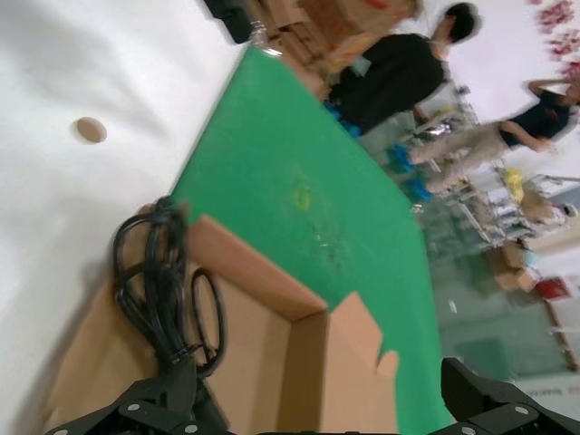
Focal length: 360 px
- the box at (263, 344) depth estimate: 37 centimetres
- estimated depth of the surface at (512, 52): 401 centimetres
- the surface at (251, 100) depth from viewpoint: 54 centimetres
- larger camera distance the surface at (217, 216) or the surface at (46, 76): the surface at (217, 216)
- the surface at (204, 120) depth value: 45 centimetres
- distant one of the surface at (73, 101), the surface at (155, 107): the surface at (155, 107)
